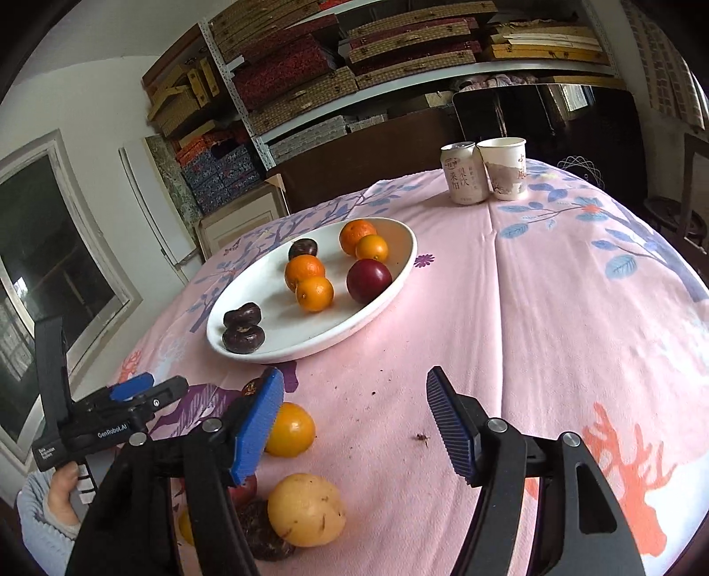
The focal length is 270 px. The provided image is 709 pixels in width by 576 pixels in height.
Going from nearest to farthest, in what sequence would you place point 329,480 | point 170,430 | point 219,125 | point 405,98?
1. point 329,480
2. point 170,430
3. point 405,98
4. point 219,125

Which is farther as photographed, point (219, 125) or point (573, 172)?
point (219, 125)

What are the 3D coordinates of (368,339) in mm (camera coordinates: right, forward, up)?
(10, 228, -31)

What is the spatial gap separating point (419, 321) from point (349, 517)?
0.16 m

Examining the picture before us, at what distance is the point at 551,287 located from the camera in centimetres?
17.9

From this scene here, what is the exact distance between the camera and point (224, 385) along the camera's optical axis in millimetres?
246

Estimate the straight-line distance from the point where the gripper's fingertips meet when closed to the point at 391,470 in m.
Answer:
0.06

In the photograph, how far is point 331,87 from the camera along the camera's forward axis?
0.90 m

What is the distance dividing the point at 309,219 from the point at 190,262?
1.23 m

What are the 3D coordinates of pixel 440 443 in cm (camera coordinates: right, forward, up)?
(4.7, 13.4, -7.9)

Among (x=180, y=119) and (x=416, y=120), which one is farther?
(x=180, y=119)

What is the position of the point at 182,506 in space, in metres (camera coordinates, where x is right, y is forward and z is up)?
(-0.141, 0.139, -0.165)

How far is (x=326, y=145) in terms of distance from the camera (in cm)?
107.8

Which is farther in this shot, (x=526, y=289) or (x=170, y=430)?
(x=170, y=430)

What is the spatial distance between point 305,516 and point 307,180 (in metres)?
1.29

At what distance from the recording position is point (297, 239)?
0.40m

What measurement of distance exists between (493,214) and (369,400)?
278mm

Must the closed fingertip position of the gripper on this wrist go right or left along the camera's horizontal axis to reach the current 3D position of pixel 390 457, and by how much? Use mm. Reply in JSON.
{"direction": "right", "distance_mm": 18}

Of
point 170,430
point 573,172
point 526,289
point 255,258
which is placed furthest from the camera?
point 573,172

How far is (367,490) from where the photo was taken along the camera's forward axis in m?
0.13

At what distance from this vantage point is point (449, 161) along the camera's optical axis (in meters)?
0.34

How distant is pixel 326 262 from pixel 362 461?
0.870 ft

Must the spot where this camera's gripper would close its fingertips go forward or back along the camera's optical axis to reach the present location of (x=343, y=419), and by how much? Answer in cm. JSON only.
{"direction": "forward", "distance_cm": 4.4}

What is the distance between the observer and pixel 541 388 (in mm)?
129

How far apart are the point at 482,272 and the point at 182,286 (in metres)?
1.58

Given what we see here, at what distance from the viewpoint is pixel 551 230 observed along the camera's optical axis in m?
0.23

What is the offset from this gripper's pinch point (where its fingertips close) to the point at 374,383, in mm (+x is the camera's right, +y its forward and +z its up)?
(12, 60, -21)
